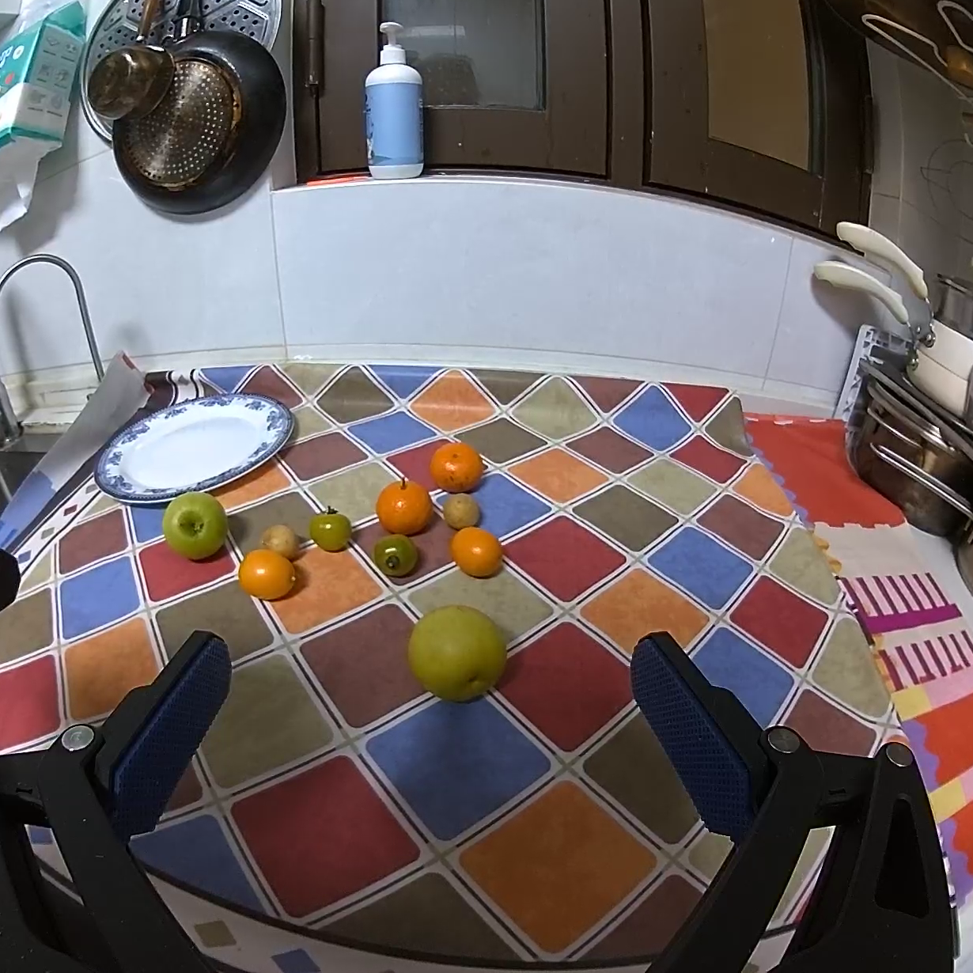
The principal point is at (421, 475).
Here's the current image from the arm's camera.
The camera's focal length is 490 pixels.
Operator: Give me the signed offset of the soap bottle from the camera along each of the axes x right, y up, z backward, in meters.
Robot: (-0.037, 0.408, -0.369)
